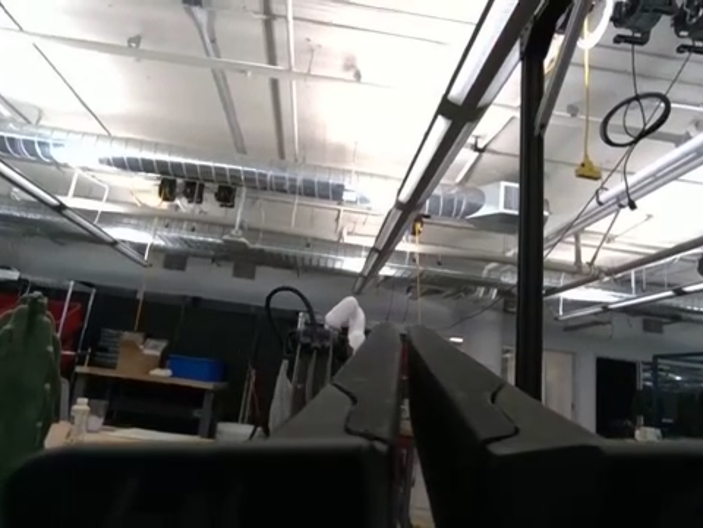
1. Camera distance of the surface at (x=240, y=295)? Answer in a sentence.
The surface at (x=240, y=295) has a depth from the camera of 4970 millimetres.
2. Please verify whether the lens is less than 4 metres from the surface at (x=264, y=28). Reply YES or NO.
YES
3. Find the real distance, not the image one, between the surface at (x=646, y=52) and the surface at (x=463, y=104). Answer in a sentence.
The Euclidean distance from the surface at (x=646, y=52) to the surface at (x=463, y=104) measures 1084 millimetres.
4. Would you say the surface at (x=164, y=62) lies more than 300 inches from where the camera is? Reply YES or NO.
NO
